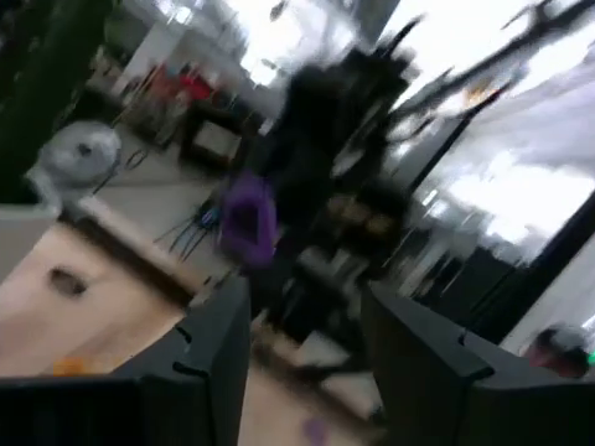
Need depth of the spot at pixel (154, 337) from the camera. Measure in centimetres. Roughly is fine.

54 centimetres

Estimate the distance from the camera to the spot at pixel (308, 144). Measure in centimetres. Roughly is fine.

29 centimetres

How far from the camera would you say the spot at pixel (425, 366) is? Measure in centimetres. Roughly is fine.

7 centimetres

